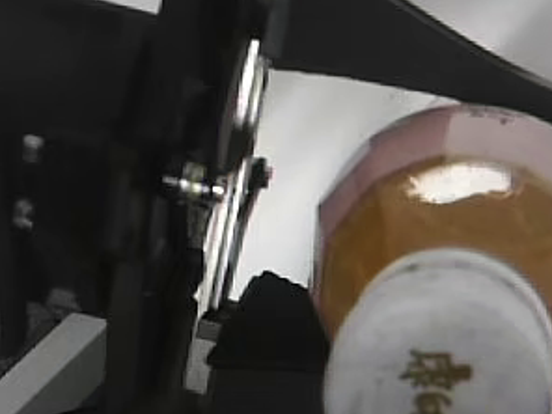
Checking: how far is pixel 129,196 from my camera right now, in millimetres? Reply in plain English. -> The camera sees pixel 129,196 at a depth of 160 millimetres.
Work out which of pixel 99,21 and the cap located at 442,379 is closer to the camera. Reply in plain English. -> Of pixel 99,21 and the cap located at 442,379, the camera is closer to the cap located at 442,379.
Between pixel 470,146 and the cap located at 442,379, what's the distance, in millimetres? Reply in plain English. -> The straight-line distance between pixel 470,146 and the cap located at 442,379 is 54 millimetres.
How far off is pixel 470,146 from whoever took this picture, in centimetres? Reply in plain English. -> Pixel 470,146 lies at roughly 14.6 centimetres from the camera.
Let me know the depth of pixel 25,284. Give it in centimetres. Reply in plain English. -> Relative to the camera, pixel 25,284 sits at a depth of 17.8 centimetres.
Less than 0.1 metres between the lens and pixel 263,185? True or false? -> False.
